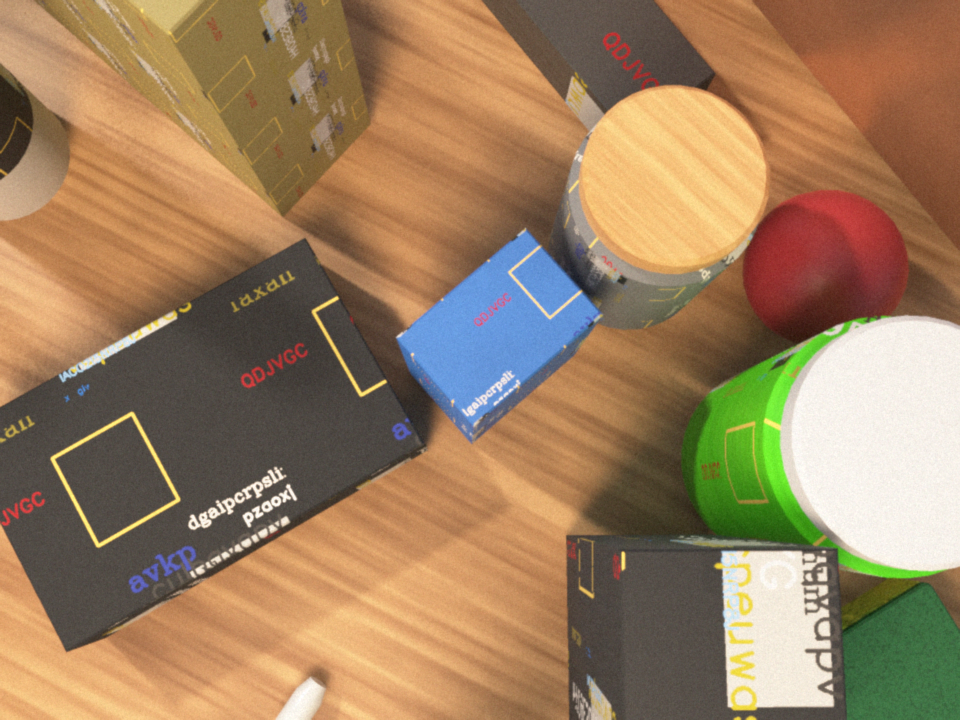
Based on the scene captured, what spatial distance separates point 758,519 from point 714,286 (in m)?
0.140

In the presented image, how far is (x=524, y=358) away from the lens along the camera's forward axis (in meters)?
0.353

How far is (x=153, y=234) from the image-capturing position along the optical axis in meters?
0.458

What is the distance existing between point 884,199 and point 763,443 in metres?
0.203

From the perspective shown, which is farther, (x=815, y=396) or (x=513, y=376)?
(x=513, y=376)

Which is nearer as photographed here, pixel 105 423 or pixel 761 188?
pixel 761 188

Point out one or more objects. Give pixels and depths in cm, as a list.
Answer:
- ball [824,264]: 39.5 cm
- box [498,335]: 35.4 cm

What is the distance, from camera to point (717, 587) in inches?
11.36

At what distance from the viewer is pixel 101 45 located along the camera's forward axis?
42.3 centimetres

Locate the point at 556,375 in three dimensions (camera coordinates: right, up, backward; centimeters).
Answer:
(3.4, -0.7, -45.2)

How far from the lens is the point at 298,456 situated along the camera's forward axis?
0.400 metres

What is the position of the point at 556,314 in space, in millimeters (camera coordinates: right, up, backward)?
(27, 16, -356)

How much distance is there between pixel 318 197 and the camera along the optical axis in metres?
0.462

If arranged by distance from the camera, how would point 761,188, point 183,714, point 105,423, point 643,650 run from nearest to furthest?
point 643,650 < point 761,188 < point 105,423 < point 183,714

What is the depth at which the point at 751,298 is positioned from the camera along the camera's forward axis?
42.6 centimetres

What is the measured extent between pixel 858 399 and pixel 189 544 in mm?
254

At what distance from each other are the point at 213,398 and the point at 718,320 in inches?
8.85

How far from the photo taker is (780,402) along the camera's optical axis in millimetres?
319
